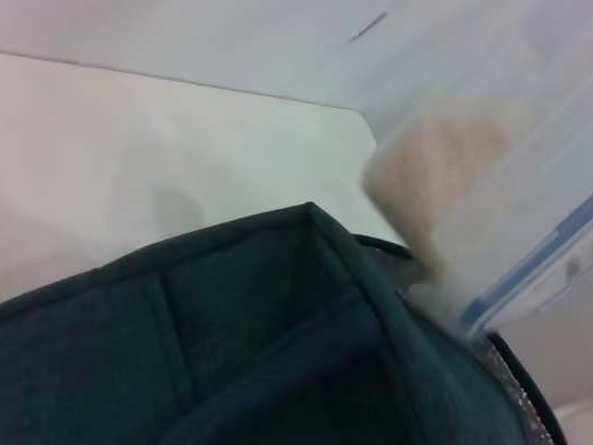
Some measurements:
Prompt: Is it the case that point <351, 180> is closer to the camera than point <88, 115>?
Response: no

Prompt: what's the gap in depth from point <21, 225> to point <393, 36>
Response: 12.8 inches

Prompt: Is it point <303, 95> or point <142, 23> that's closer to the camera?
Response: point <142, 23>

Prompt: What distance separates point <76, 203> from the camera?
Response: 17.6 inches

